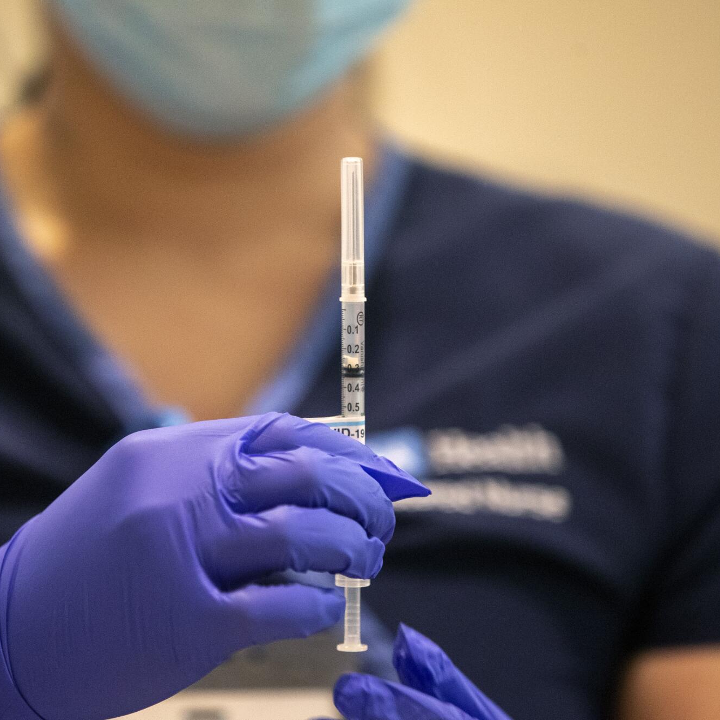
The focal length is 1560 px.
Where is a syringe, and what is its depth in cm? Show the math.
Pixel: (349, 354)
Endpoints: (349, 158), (353, 650)
Size in the image = sqrt((353 - 349)**2 + (650 - 158)**2) = 492 px
Actual size ~ 14.5 cm
Depth = focal length * actual size / size in the image = 1560 * 14.5 / 492 = 46.0 cm
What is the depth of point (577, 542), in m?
0.59
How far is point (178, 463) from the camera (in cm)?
41.7
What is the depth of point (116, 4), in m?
0.60
